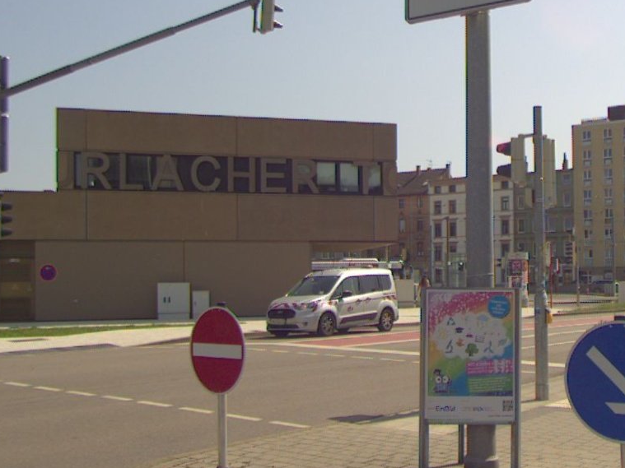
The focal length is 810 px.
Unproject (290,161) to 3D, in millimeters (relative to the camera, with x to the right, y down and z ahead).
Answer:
(-807, -2739, 32523)

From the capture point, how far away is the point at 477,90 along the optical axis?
5442mm

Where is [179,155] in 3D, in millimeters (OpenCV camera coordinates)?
(-4948, -2877, 31970)

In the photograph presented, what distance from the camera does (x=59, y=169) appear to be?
3104cm

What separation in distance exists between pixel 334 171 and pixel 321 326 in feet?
41.2

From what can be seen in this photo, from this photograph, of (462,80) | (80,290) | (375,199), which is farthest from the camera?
(375,199)

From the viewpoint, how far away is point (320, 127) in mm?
32770

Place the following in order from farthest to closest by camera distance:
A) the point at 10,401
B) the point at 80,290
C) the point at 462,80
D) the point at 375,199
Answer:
the point at 375,199 → the point at 80,290 → the point at 10,401 → the point at 462,80

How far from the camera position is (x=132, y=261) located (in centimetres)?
3132

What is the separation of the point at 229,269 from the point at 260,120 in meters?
5.73

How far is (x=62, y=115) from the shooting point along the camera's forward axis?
102 ft

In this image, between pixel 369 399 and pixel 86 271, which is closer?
pixel 369 399

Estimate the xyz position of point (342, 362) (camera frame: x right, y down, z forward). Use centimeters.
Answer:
(53, 208, 1366)

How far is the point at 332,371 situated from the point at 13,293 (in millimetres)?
21267

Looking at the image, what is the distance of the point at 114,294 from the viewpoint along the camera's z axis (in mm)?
31125

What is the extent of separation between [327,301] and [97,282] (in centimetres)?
1259

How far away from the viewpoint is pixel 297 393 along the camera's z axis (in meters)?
10.2

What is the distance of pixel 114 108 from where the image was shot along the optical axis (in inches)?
1240

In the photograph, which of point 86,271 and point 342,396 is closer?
point 342,396

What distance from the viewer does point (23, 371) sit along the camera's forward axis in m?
12.6

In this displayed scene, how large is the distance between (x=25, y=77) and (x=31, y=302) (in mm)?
15567

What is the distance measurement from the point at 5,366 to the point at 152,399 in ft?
14.2

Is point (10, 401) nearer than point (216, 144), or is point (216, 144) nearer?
point (10, 401)
